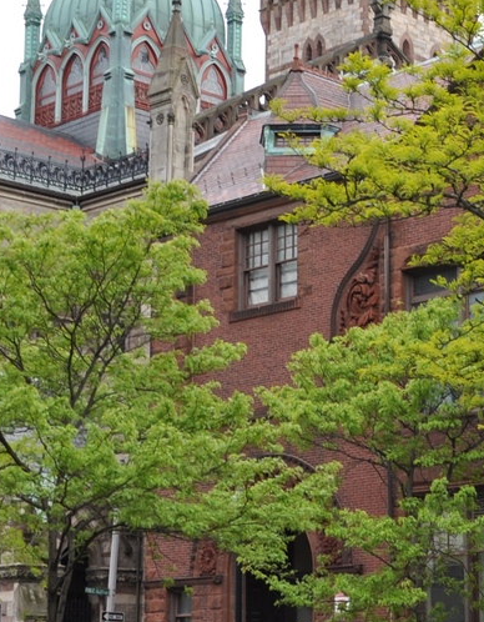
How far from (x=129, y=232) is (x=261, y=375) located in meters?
8.73

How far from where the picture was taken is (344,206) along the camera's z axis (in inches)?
721

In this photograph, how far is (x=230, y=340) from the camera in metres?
32.7

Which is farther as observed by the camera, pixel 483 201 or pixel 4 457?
pixel 4 457

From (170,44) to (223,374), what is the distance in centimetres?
1354

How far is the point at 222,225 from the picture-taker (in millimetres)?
33424

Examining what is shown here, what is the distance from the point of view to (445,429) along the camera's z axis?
25110 mm

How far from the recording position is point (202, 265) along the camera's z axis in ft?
110

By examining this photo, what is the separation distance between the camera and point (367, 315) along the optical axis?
30420 millimetres

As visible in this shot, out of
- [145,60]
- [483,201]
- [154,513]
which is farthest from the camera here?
[145,60]

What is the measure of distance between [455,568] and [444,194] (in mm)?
11847

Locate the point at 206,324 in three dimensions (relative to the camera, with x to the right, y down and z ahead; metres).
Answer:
(-0.52, 0.19, 24.58)

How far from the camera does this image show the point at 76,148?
59.0 metres

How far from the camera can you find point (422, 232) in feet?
98.4

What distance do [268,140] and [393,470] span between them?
967 cm

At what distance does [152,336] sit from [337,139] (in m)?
7.12

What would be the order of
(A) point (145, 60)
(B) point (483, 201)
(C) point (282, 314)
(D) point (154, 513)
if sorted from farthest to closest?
(A) point (145, 60) → (C) point (282, 314) → (D) point (154, 513) → (B) point (483, 201)

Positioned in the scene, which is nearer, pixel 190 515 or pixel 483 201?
pixel 483 201

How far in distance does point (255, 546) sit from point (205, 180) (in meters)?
13.7

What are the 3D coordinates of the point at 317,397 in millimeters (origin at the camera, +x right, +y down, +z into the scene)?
(1104, 1268, 25010)

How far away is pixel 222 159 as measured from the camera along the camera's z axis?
120 feet

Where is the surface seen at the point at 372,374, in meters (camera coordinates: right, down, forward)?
(1.86, 0.89, 24.31)

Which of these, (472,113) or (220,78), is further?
(220,78)
